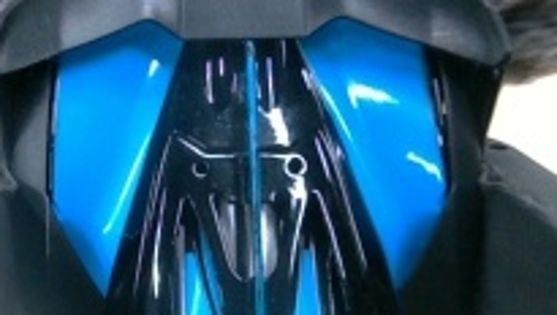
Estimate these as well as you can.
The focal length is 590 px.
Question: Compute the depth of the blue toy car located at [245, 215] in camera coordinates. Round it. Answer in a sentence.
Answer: Relative to the camera, the blue toy car located at [245, 215] sits at a depth of 8cm.

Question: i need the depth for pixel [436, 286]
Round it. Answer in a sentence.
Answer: Pixel [436, 286] appears at a camera distance of 8cm.

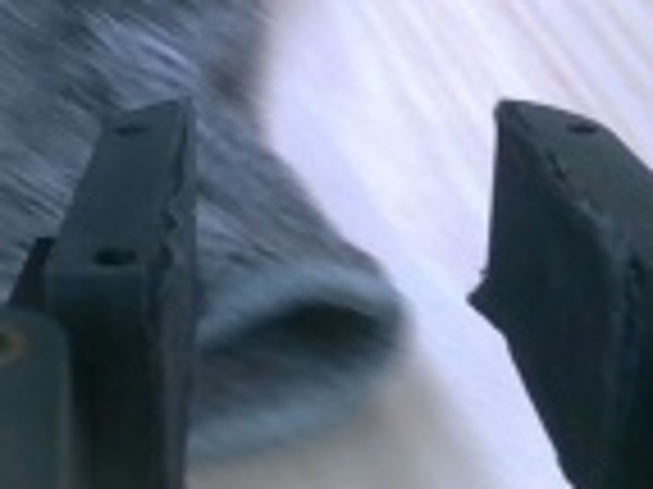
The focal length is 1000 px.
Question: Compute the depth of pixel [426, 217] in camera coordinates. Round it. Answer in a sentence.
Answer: Relative to the camera, pixel [426, 217] sits at a depth of 16cm.

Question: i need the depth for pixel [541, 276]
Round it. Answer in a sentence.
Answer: Pixel [541, 276] appears at a camera distance of 9cm.

